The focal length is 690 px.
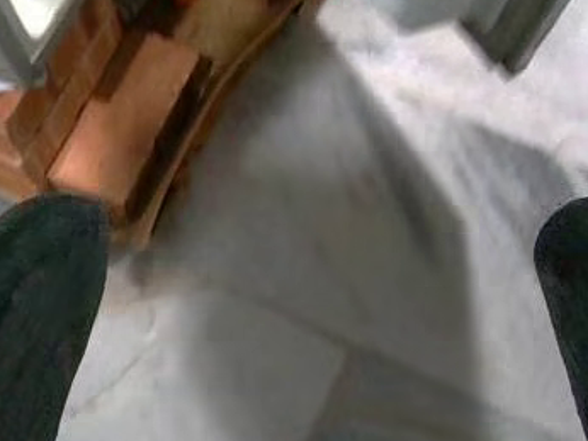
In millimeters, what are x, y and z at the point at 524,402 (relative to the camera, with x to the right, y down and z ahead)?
(239, 190, 737)

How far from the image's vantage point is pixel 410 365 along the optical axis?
0.739m

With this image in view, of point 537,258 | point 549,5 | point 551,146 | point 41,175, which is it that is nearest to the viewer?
point 537,258

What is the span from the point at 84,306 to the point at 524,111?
829mm

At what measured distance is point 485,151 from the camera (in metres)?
0.828

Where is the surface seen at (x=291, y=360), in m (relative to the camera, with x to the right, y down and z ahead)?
(-0.003, 0.146, 0.726)

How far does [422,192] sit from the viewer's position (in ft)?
2.643

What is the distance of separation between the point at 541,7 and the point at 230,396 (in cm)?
46.4

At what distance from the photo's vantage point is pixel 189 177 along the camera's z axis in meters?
0.778

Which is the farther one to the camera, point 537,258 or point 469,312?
point 469,312

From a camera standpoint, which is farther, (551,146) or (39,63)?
(551,146)

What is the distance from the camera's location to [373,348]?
29.18 inches

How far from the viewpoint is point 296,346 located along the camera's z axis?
731mm

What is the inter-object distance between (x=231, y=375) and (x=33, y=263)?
660 mm

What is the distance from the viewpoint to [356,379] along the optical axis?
0.728m

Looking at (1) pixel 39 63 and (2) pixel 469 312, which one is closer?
(1) pixel 39 63

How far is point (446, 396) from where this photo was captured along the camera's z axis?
0.733 meters

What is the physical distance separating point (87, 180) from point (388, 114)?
1.191ft

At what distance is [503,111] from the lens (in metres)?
0.848

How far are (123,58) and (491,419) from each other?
1.791 ft

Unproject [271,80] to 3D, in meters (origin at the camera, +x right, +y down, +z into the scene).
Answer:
(-0.029, -0.170, 0.832)

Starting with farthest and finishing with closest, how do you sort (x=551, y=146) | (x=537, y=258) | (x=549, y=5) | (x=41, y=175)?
(x=551, y=146)
(x=41, y=175)
(x=549, y=5)
(x=537, y=258)

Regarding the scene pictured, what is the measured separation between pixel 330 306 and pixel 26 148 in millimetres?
351
